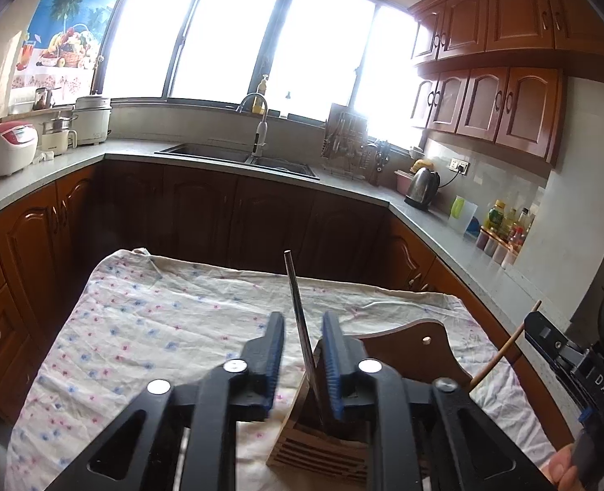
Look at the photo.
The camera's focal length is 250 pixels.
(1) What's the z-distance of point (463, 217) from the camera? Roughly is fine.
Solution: approx. 42 inches
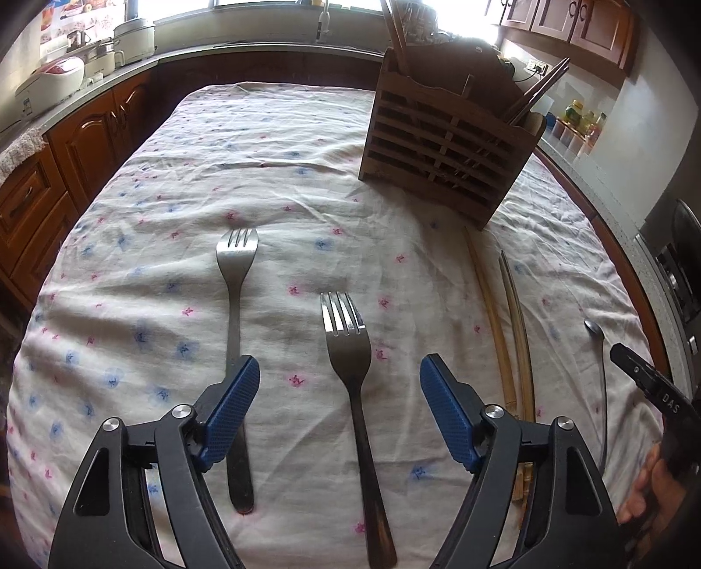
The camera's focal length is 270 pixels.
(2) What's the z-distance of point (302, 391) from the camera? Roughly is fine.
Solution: approx. 5 inches
